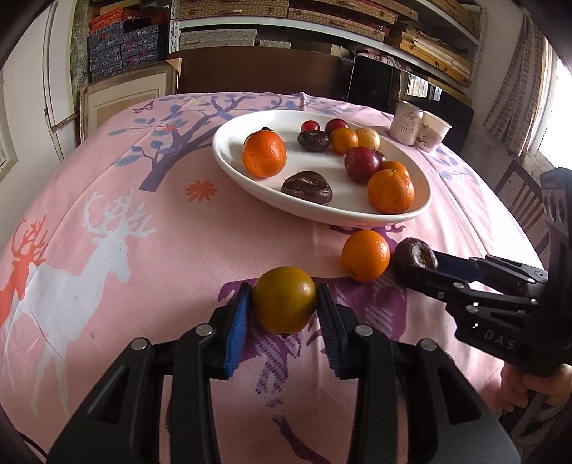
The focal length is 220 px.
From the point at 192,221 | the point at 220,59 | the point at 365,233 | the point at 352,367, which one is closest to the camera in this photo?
the point at 352,367

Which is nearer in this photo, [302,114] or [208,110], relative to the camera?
[302,114]

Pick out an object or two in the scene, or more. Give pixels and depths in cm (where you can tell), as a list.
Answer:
- yellow-green orange (284, 303): 10.4 cm
- white plate (229, 150)
- paper cup (434, 134): 35.5 cm
- wooden chair (526, 200)
- drink can (406, 123): 36.3 cm
- dark brown fruit (415, 253): 15.2 cm

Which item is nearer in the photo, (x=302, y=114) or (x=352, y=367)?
(x=352, y=367)

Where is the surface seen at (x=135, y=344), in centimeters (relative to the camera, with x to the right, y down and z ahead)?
(-5.5, 4.1, 6.1)

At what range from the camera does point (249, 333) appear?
123 millimetres

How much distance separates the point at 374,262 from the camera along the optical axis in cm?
13.8

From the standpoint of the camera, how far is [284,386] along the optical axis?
0.340 feet

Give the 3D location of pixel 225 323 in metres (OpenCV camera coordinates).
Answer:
(-0.023, 0.036, 0.082)

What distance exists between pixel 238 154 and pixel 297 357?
21.1cm

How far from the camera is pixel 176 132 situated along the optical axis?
290 millimetres

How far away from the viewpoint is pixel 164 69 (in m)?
0.723

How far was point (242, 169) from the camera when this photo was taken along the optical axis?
0.710ft

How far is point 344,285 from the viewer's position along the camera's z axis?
0.154 m

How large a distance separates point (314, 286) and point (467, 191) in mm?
392

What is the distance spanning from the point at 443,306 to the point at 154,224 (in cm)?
25.9

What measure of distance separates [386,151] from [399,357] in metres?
0.300

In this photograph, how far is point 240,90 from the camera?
91.4cm
